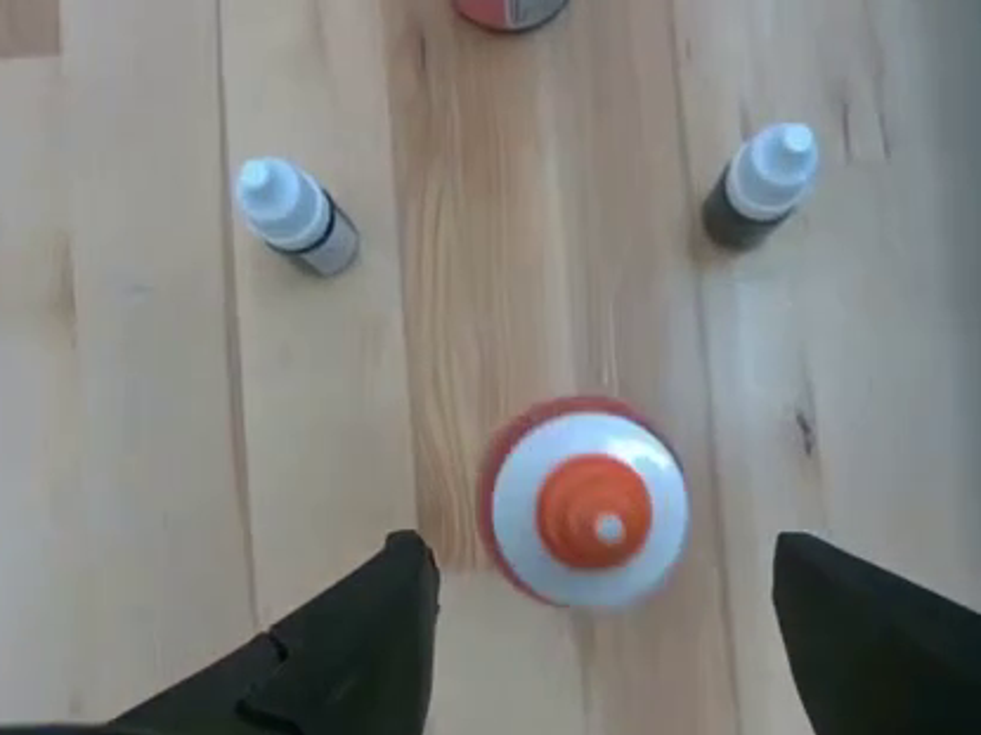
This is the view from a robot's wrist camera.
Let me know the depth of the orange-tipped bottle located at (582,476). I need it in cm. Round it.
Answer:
10
